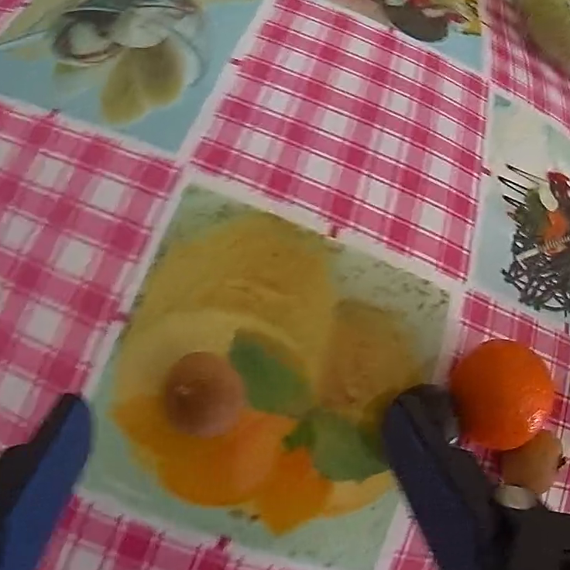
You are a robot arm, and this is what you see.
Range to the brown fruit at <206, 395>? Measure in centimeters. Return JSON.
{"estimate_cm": 13.2}
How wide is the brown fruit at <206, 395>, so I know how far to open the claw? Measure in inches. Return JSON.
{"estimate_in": 1.0}
